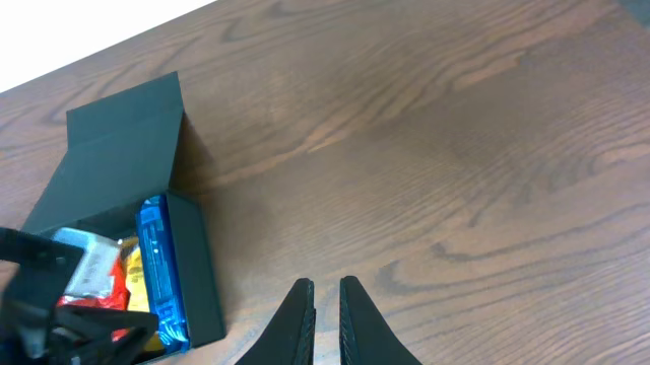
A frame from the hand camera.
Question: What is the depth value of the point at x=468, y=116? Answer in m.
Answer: Approximately 0.448 m.

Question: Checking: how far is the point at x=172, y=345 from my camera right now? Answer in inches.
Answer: I'd say 13.2 in.

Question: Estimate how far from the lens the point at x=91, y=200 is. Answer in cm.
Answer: Roughly 40.8 cm from the viewpoint.

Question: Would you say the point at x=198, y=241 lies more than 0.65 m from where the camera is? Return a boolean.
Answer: false

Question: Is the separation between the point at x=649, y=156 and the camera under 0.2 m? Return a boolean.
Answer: false

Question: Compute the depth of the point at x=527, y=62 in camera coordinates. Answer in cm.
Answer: About 46.0 cm.

